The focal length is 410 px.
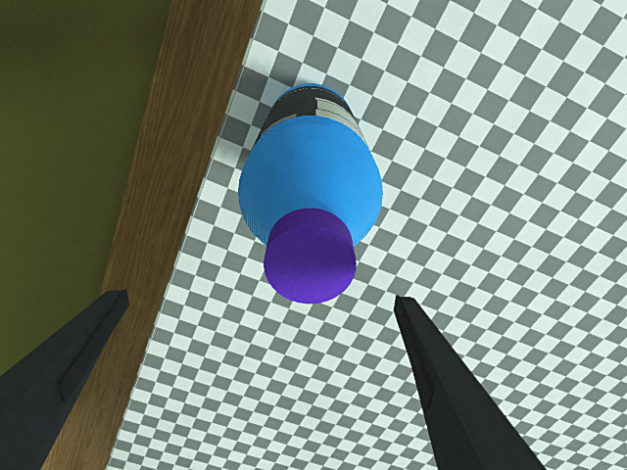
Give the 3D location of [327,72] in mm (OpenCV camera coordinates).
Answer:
(10, -113, 285)

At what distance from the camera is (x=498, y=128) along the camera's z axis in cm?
30.4

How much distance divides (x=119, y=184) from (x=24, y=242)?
0.358 m

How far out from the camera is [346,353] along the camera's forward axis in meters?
0.405

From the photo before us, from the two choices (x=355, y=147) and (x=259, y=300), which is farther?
(x=259, y=300)

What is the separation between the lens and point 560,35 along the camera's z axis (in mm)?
276

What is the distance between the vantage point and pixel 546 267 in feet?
1.180

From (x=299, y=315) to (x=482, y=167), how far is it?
0.669 ft

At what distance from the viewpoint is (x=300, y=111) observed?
0.645 ft

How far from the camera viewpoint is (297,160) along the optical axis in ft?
0.514

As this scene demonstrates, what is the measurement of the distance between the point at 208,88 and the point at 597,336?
82.1 centimetres

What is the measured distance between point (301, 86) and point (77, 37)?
421 millimetres

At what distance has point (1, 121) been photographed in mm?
440

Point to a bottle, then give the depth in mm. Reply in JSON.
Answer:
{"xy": [310, 177], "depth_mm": 151}

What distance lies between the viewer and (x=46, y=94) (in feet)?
1.657

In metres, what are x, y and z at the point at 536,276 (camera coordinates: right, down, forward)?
(0.197, 0.037, 0.364)
